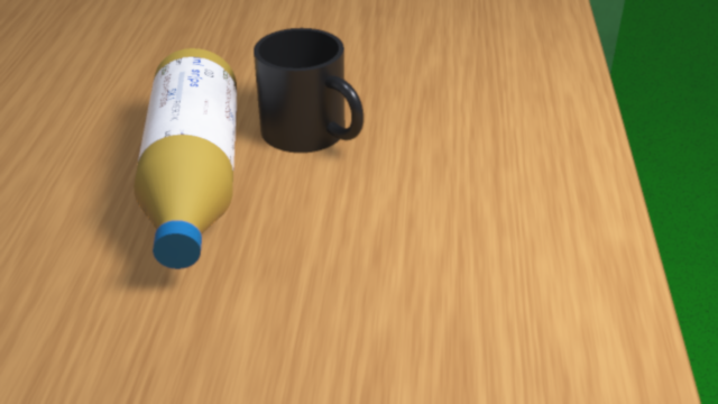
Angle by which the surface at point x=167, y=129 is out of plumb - 74 degrees
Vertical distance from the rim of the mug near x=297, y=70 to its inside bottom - 7 cm
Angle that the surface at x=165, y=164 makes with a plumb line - 60 degrees
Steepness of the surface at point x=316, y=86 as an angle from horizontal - 90 degrees
